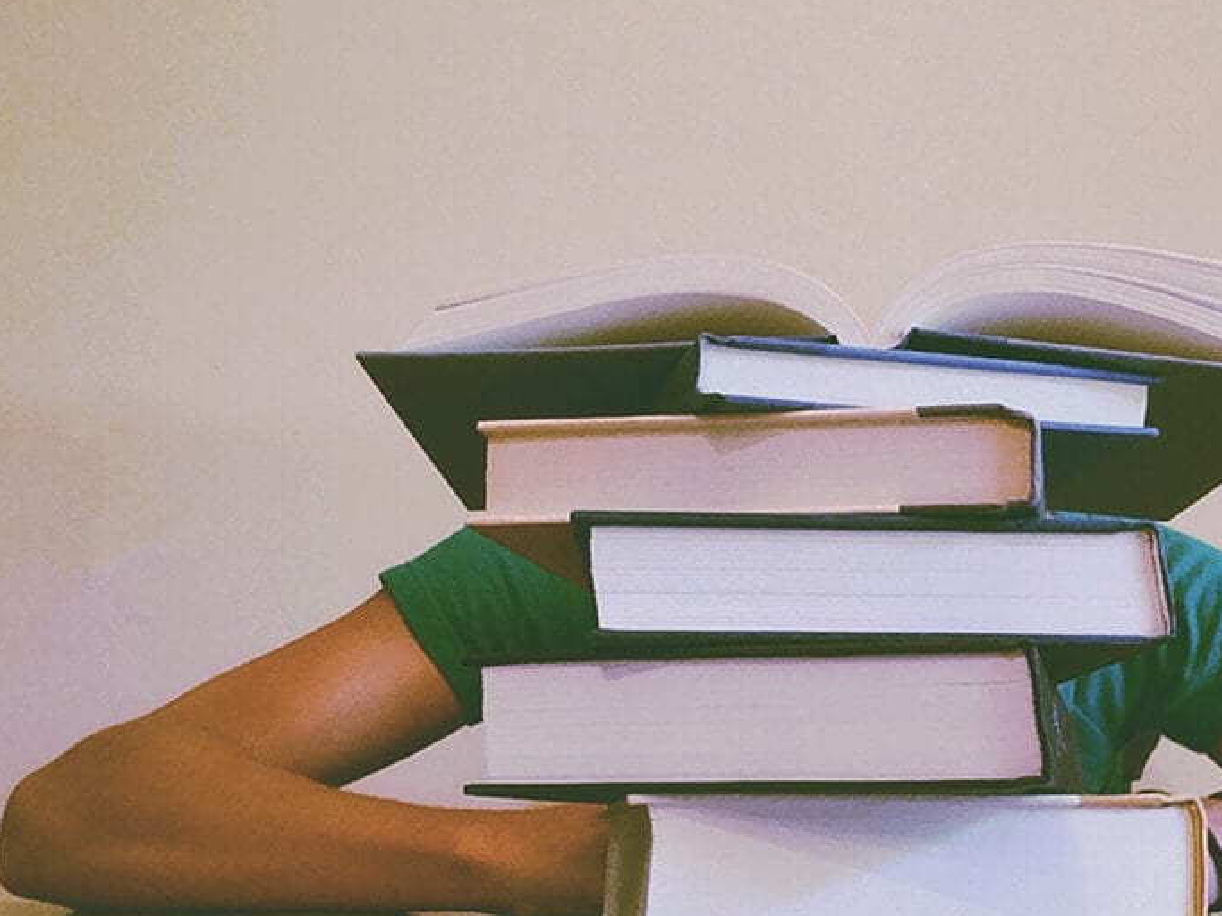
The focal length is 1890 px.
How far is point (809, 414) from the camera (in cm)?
51.0
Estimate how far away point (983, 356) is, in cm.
54.3
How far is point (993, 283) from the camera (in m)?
0.526
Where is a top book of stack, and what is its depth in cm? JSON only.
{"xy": [931, 324], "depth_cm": 53.2}
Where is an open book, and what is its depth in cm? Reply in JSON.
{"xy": [933, 299], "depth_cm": 53.1}
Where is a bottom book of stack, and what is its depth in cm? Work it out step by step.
Location: (902, 882)
Endpoints: (611, 882), (1205, 882)
Apparent size = 1205 - 611 = 594 px
Real size ≈ 15.8 cm
Depth = focal length · real size / apparent size = 1890 · 15.8 / 594 = 50.3 cm
